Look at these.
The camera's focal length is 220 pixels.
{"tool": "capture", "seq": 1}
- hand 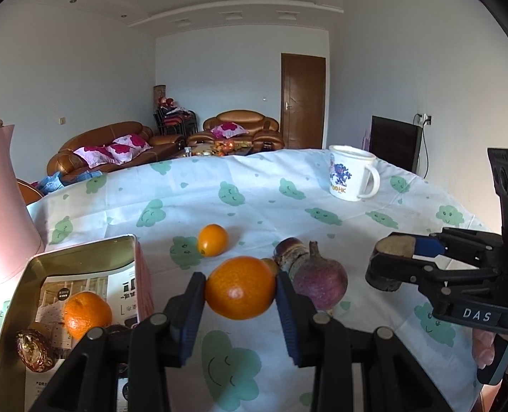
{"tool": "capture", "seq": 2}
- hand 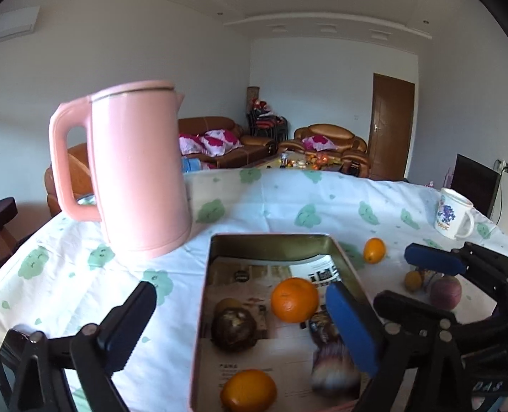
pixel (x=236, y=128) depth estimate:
374.3 cm
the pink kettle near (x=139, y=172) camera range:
23.2 cm
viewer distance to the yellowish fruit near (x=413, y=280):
21.7 cm
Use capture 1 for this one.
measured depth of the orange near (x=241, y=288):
10.0 cm
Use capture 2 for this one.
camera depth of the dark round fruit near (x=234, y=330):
14.9 cm
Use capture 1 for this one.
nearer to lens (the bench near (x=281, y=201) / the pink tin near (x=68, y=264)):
the pink tin
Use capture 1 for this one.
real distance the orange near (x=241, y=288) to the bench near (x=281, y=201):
30.4 cm
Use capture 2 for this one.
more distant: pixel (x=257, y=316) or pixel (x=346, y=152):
pixel (x=346, y=152)
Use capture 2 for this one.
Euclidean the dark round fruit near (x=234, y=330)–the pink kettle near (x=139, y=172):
20.1 cm
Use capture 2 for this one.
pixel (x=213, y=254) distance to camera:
25.1 cm
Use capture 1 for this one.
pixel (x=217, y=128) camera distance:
348.1 cm
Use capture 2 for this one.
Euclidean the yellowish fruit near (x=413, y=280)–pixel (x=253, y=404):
24.7 cm
